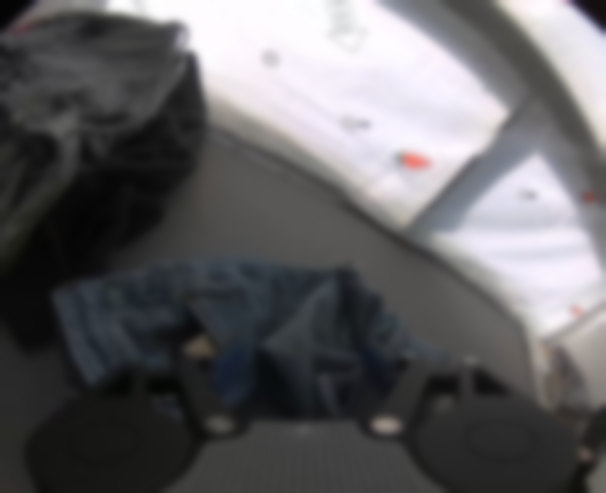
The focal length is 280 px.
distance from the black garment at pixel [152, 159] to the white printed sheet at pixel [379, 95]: 386 mm
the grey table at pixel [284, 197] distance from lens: 462 mm
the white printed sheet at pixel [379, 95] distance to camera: 408 mm
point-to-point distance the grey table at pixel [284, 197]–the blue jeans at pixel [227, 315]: 281 mm
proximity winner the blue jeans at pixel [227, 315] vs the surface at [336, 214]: the blue jeans at pixel [227, 315]
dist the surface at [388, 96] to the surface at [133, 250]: 459 mm
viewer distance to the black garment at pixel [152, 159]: 243 mm
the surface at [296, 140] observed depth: 509 mm
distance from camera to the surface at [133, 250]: 262 mm
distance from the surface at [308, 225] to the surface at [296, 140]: 195 mm
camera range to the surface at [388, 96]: 406 mm
